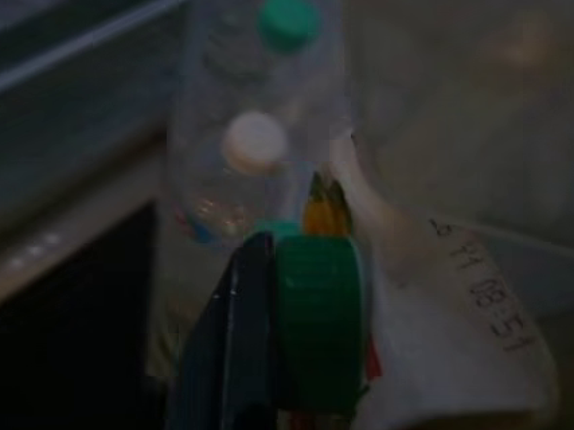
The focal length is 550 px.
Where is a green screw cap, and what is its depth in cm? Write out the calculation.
Pixel: (320, 286)
Endpoints: (319, 236), (323, 411)
Span in pixels = sqrt((323 - 319)^2 + (411 - 236)^2) = 175 px
Actual span: about 2.6 cm
Depth = focal length * actual span / span in pixels = 550 * 2.6 / 175 = 8.2 cm
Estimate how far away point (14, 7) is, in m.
0.522
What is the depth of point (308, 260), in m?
0.086
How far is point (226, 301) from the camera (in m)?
0.082
